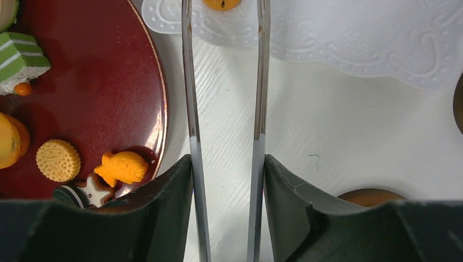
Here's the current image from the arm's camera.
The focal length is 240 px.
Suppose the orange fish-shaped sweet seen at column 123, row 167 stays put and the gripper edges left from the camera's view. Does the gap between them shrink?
yes

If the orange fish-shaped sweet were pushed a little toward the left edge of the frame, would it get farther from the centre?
yes

